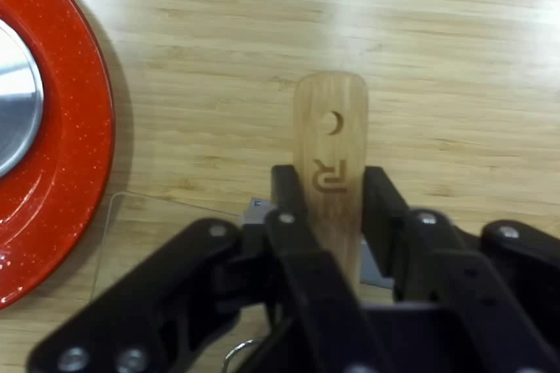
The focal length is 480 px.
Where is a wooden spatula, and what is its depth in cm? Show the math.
Location: (331, 99)
Edge pixels: (298, 177), (362, 180)
Size in pixels = sqrt((362 - 298)^2 + (180 - 177)^2) = 64 px
Real size ≈ 2.2 cm
Depth = focal length * real size / size in pixels = 480 * 2.2 / 64 = 16.5 cm
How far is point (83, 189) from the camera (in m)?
0.292
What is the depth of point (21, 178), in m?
0.305
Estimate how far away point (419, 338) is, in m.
0.087
